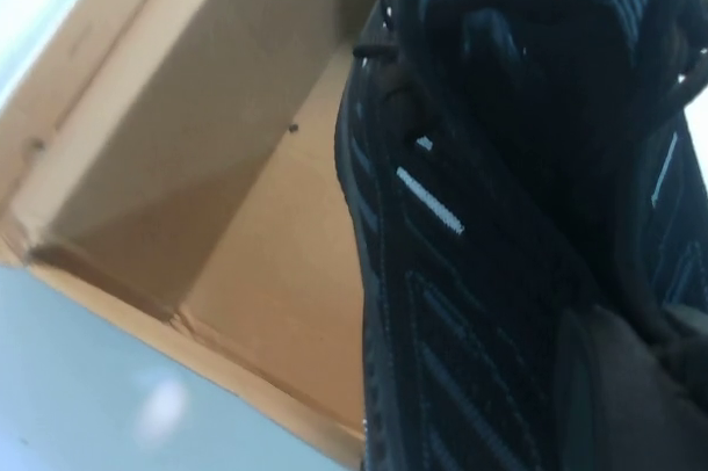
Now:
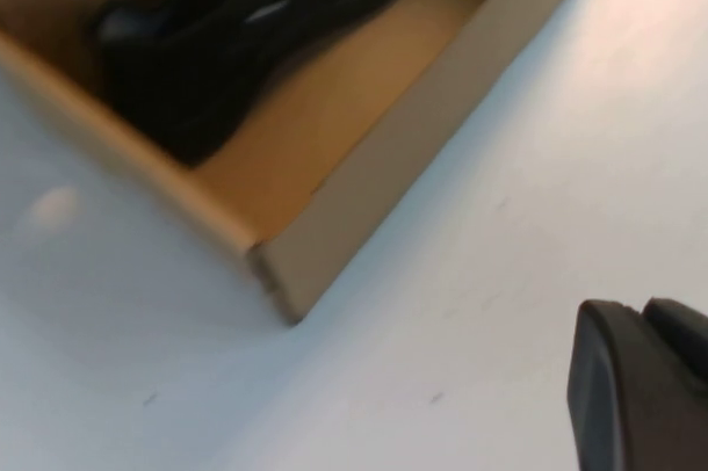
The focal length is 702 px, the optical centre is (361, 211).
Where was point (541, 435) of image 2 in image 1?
out of view
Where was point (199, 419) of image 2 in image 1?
out of view
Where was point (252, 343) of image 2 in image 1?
out of view
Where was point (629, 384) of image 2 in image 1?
on the gripper
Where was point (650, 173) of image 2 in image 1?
out of view
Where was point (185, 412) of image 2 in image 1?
out of view
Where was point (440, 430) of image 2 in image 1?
out of view
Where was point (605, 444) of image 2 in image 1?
on the gripper
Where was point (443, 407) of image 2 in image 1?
out of view
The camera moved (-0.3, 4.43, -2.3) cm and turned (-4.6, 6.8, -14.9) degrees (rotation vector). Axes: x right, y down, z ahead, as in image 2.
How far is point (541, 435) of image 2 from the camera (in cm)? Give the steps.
In image 1: out of view, so can't triangulate
Depth: about 38.0 cm
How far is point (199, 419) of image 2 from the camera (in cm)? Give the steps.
In image 1: out of view, so can't triangulate
Depth: about 39.8 cm
